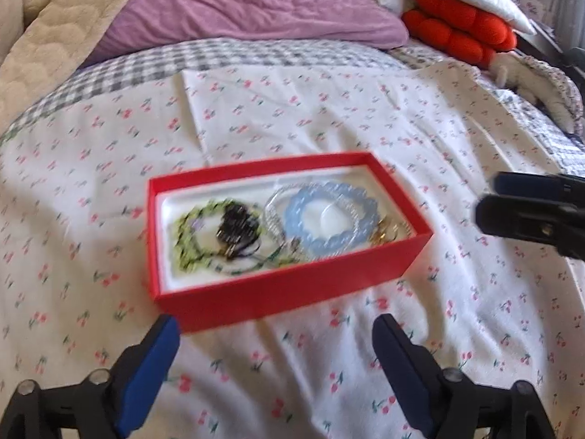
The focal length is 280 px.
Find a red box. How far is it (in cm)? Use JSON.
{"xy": [251, 295], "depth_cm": 15.3}
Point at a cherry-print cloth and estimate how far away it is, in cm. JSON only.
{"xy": [277, 413], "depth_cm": 14.8}
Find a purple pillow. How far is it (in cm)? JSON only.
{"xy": [264, 11], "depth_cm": 44.6}
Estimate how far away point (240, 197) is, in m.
0.20
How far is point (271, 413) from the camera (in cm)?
14.8
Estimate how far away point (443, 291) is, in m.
0.19
